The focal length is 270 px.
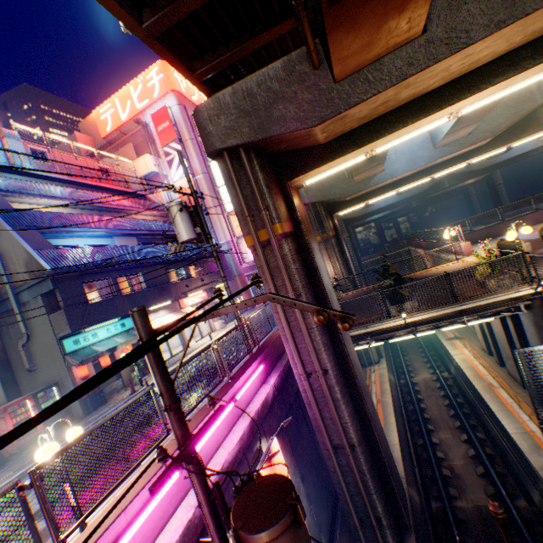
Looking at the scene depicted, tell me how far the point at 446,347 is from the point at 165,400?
2252cm

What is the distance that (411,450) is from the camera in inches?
535

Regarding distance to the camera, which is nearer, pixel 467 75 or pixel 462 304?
pixel 467 75

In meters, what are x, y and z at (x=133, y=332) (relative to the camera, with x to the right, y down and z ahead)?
(-8.80, 3.87, 17.33)

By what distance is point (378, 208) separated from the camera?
39875 mm

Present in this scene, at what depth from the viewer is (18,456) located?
37.4ft

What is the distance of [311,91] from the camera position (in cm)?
717

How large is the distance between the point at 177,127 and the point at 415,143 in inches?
1109

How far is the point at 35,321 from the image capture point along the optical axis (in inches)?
556

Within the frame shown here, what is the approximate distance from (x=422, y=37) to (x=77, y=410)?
65.1 feet

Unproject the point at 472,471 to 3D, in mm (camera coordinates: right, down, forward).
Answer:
(8667, 8630, 11727)

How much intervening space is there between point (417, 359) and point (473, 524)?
1387 centimetres

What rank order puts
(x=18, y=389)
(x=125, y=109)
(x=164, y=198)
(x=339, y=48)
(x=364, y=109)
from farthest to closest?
(x=125, y=109) > (x=164, y=198) > (x=18, y=389) > (x=364, y=109) > (x=339, y=48)

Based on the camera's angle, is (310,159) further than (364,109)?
Yes

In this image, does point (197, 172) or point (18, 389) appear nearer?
point (18, 389)

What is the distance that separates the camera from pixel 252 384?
8.85 metres

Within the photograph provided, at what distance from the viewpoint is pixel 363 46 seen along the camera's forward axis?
608cm

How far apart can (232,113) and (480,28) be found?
607 centimetres

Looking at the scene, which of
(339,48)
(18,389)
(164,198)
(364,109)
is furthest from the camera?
(164,198)

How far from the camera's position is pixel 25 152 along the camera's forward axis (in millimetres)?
20703

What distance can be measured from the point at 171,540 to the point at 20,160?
26407mm

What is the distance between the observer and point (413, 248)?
3566cm

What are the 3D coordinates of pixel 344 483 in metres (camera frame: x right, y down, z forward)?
(2.28, 6.65, 8.52)
